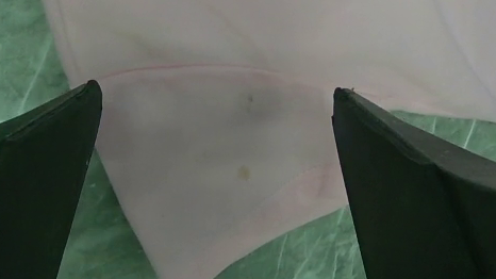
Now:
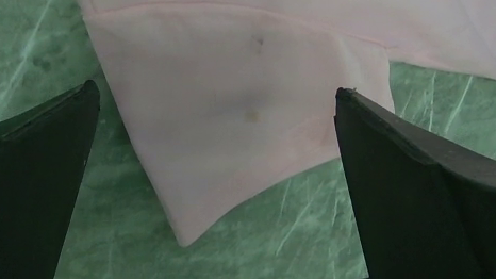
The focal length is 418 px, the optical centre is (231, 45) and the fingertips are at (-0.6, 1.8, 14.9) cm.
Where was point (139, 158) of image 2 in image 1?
[129, 220]
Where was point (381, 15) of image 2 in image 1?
[375, 65]
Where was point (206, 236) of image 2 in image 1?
out of view
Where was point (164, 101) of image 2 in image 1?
[153, 163]
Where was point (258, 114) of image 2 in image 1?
[250, 171]
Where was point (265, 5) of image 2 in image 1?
[254, 64]
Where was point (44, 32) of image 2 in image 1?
[32, 101]
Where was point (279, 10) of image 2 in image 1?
[269, 67]
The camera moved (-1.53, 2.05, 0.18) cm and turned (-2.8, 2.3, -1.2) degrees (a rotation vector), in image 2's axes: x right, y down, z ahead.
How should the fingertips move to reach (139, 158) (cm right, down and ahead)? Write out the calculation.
Same point in image 1: (129, 220)
Lens distortion: small
Without the rotation = (129, 220) rotated by (2.8, -2.3, 1.2) degrees = (110, 196)
Disparity in y = 196 − 158 = 38 px
Pixels from centre = 196 − 45 = 151 px
Depth = (focal length × move down − pixels from centre × move ahead) / disparity = (418 × 2.05 − 151 × 0.18) / 38 = (856.9 − 27.18) / 38 = 829.72 / 38 = 21.8 cm
Right of the camera = (x − centre x) × depth / focal length = (139 − 231) × 21.8 / 418 = -4.8 cm
Down from the camera = (y − centre y) × depth / focal length = (158 − 45) × 21.8 / 418 = 5.9 cm
From the fingertips = (right, down, depth) − fingertips = (-4.8, 5.9, 21.8) − (-0.6, 1.8, 14.9) = (-4.2, 4.1, 6.9) cm
Between the fingers? no
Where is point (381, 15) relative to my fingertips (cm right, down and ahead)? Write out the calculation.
Same point in image 1: (375, 65)
Lens distortion: small
Without the rotation = (375, 65) rotated by (2.8, -2.3, 1.2) degrees = (356, 47)
Disparity in y = 47 − 15 = 32 px
Pixels from centre = 47 − 45 = 2 px
Depth = (focal length × move down − pixels from centre × move ahead) / disparity = (418 × 2.05 − 2 × 0.18) / 32 = (856.9 − 0.36) / 32 = 856.54 / 32 = 26.8 cm
Right of the camera = (x − centre x) × depth / focal length = (381 − 231) × 26.8 / 418 = 9.6 cm
Down from the camera = (y − centre y) × depth / focal length = (15 − 45) × 26.8 / 418 = -1.9 cm
From the fingertips = (right, down, depth) − fingertips = (9.6, -1.9, 26.8) − (-0.6, 1.8, 14.9) = (10.2, -3.7, 11.9) cm
Between the fingers? no
